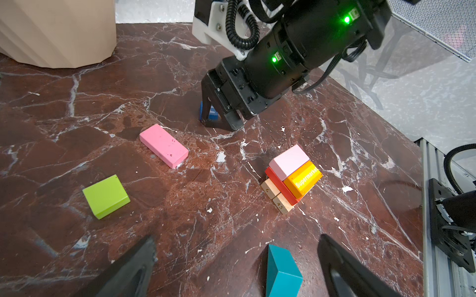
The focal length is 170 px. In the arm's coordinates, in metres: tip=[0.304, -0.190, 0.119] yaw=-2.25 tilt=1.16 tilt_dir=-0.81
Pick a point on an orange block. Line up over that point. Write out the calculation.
Orange block: at (301, 181)
Spot straight below the gripper: (205, 266)
Offset right in the picture ≈ 0.115 m
Offset up in the picture ≈ 0.089 m
Picture right, in the arm's axes = (cos(yaw), sin(yaw)) = (cos(-2.25), sin(-2.25)) = (-0.628, -0.778)
Picture up, in the arm's axes = (-sin(yaw), cos(yaw)) = (0.778, -0.628)
Move = offset right · picture right + offset up · picture up = 0.115 · (-0.628, -0.778) + 0.089 · (0.778, -0.628) = (-0.003, -0.145) m
Goal = tip + move = (0.304, -0.190) + (-0.003, -0.145) = (0.301, -0.335) m
Distance to move = √((-0.003)² + (-0.145)²) = 0.145 m
Already lined up (within 0.02 m)? 0.145 ≥ 0.02, so no
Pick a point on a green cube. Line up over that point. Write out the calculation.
Green cube: at (106, 195)
Spot straight below the gripper: (205, 266)
Offset right in the picture ≈ -0.110 m
Offset up in the picture ≈ 0.054 m
Picture right, in the arm's axes = (cos(yaw), sin(yaw)) = (cos(-2.25), sin(-2.25)) = (-0.628, -0.778)
Picture up, in the arm's axes = (-sin(yaw), cos(yaw)) = (0.778, -0.628)
Move = offset right · picture right + offset up · picture up = -0.110 · (-0.628, -0.778) + 0.054 · (0.778, -0.628) = (0.111, 0.052) m
Goal = tip + move = (0.304, -0.190) + (0.111, 0.052) = (0.415, -0.138) m
Distance to move = √(0.111² + 0.052²) = 0.123 m
Already lined up (within 0.02 m)? 0.123 ≥ 0.02, so no
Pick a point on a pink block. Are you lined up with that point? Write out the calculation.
Pink block: at (156, 137)
Spot straight below the gripper: (205, 266)
Offset right in the picture ≈ -0.084 m
Offset up in the picture ≈ 0.133 m
Picture right, in the arm's axes = (cos(yaw), sin(yaw)) = (cos(-2.25), sin(-2.25)) = (-0.628, -0.778)
Picture up, in the arm's axes = (-sin(yaw), cos(yaw)) = (0.778, -0.628)
Move = offset right · picture right + offset up · picture up = -0.084 · (-0.628, -0.778) + 0.133 · (0.778, -0.628) = (0.156, -0.018) m
Goal = tip + move = (0.304, -0.190) + (0.156, -0.018) = (0.460, -0.208) m
Distance to move = √(0.156² + (-0.018)²) = 0.157 m
Lined up (within 0.02 m)? 0.157 ≥ 0.02, so no
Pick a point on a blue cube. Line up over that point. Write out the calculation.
Blue cube: at (283, 275)
Spot straight below the gripper: (205, 266)
Offset right in the picture ≈ 0.077 m
Offset up in the picture ≈ -0.008 m
Picture right, in the arm's axes = (cos(yaw), sin(yaw)) = (cos(-2.25), sin(-2.25)) = (-0.628, -0.778)
Picture up, in the arm's axes = (-sin(yaw), cos(yaw)) = (0.778, -0.628)
Move = offset right · picture right + offset up · picture up = 0.077 · (-0.628, -0.778) + (-0.008) · (0.778, -0.628) = (-0.055, -0.055) m
Goal = tip + move = (0.304, -0.190) + (-0.055, -0.055) = (0.249, -0.245) m
Distance to move = √((-0.055)² + (-0.055)²) = 0.078 m
Already lined up (within 0.02 m)? 0.078 ≥ 0.02, so no
